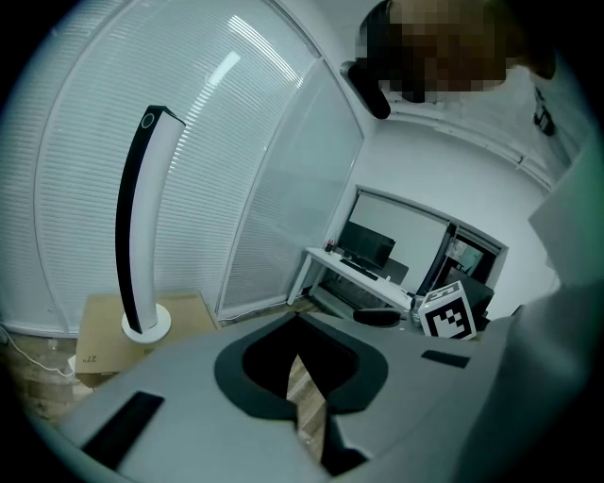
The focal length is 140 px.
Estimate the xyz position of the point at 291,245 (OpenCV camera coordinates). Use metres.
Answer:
(-0.080, 0.035, 1.380)

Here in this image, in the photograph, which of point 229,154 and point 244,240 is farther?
point 244,240

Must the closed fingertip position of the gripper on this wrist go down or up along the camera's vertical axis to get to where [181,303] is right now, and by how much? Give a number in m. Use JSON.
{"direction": "down", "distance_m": 0.297}

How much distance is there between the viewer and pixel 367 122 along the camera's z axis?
1.47 metres

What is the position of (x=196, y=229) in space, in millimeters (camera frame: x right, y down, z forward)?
(-572, -70, 692)

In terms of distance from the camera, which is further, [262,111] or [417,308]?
[262,111]

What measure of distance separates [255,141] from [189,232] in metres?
0.65

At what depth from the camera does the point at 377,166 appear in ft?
5.62

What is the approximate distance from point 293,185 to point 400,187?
1.45 metres

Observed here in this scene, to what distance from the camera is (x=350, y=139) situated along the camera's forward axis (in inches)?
53.50

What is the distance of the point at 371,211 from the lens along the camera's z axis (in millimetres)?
1879

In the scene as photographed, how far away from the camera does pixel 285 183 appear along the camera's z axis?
1.02 metres

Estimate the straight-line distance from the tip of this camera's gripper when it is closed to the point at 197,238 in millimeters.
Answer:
848

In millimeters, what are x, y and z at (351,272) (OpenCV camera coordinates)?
(508, 293, 1321)

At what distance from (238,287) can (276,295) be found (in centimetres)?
56.5

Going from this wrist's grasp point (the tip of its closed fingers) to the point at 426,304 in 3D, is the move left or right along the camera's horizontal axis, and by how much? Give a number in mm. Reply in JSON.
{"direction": "right", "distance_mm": 157}

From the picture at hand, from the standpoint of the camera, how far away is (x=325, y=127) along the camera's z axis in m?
1.04

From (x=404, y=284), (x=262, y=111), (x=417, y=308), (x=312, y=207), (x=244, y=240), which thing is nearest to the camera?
(x=417, y=308)

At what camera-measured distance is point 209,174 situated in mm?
623

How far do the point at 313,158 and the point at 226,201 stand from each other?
813 mm

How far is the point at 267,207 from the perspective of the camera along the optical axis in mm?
994

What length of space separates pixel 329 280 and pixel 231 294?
76.06 inches

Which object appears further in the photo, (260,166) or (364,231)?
(364,231)

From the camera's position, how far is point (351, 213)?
2047 mm

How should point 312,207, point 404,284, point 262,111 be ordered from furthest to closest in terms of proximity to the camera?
1. point 404,284
2. point 312,207
3. point 262,111

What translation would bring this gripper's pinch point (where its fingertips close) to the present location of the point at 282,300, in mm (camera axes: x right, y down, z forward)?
(-214, 669, 1565)

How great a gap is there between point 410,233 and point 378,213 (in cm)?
49.7
